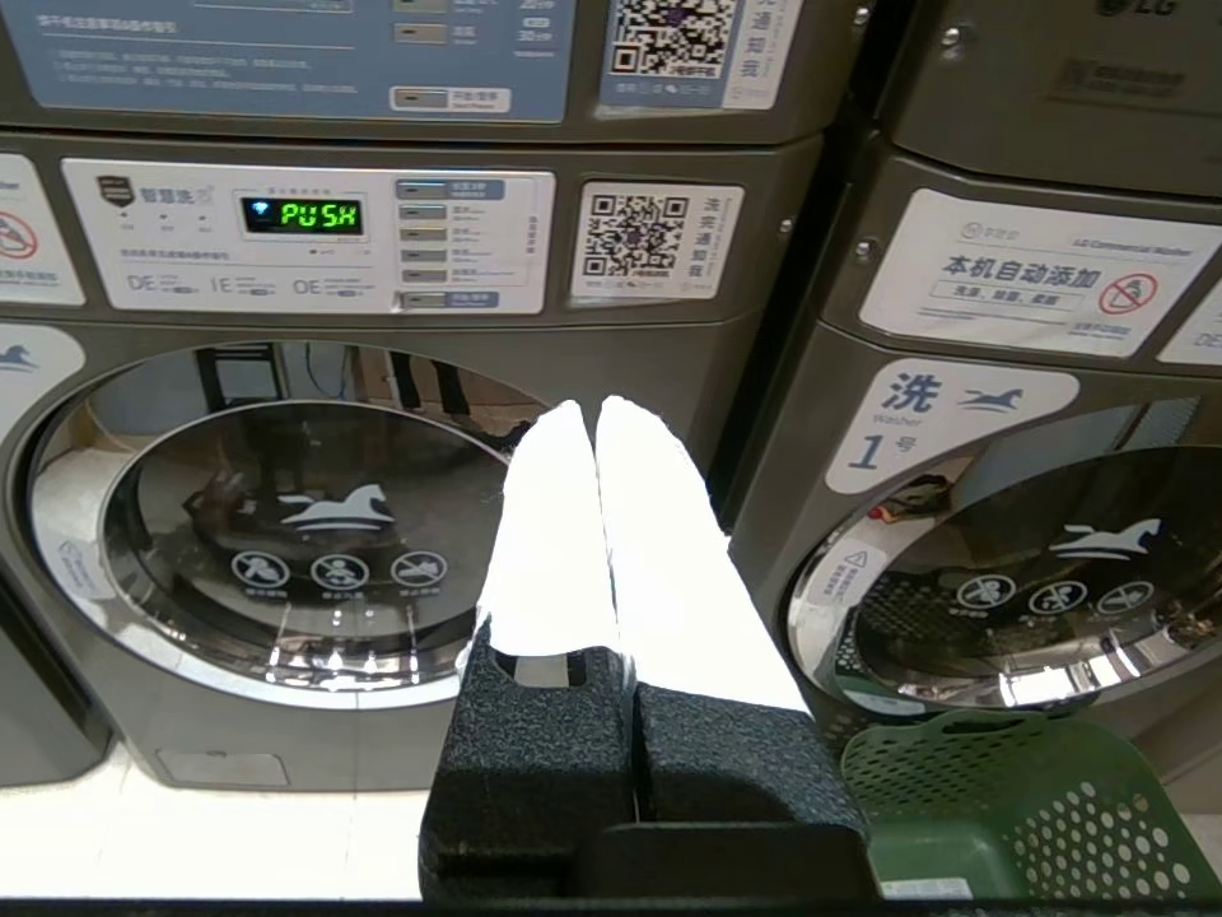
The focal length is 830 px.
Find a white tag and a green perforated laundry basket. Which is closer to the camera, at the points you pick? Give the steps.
White tag: at (1010, 275), depth ≈ 52.9 cm
Green perforated laundry basket: at (1015, 804), depth ≈ 115.1 cm
Compare the depths: 52.9 < 115.1
Closer to the camera: white tag
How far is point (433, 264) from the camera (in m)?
0.523
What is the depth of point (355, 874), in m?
1.110
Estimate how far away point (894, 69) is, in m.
0.482
